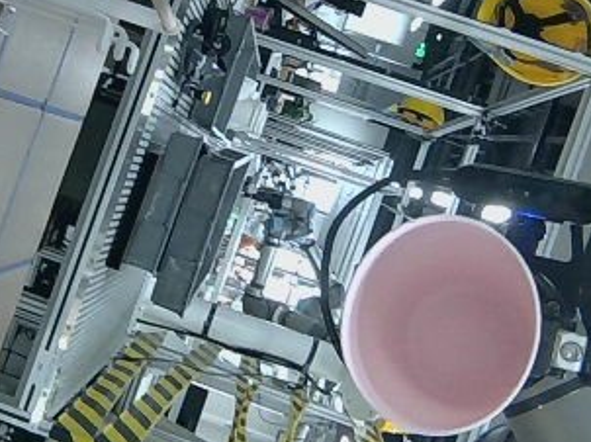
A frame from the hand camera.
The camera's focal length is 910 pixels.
The surface at (94, 34) sits 4.2 ft from the camera.
The range from the camera to the surface at (445, 280) is 1.5 ft.
The range from the camera to the surface at (511, 44) is 6.4 ft.
Weighing the surface at (181, 233) against the surface at (460, 298) for camera distance, the nearer is the surface at (460, 298).
The surface at (149, 100) has a depth from the camera of 6.5 ft.
The image puts the surface at (408, 290) at a depth of 1.5 ft.
